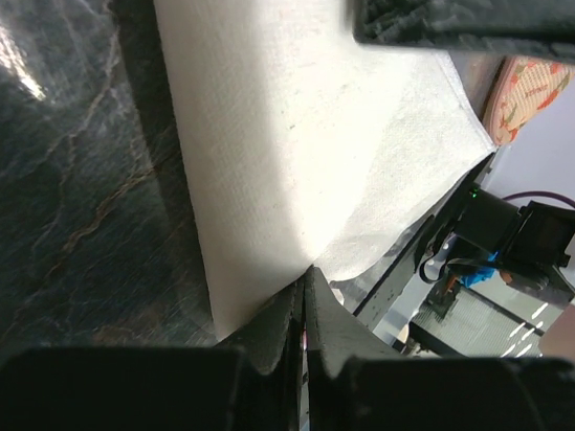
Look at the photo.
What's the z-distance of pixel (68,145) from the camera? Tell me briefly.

The depth is 2.6in.

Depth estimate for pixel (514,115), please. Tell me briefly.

Roughly 13.4in.

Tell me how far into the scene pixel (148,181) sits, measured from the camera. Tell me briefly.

It's 3.2in away.

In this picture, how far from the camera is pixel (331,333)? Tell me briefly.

Approximately 3.4in.

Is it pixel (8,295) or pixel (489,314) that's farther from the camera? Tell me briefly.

Farther: pixel (489,314)

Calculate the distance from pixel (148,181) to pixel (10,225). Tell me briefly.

~1.0in

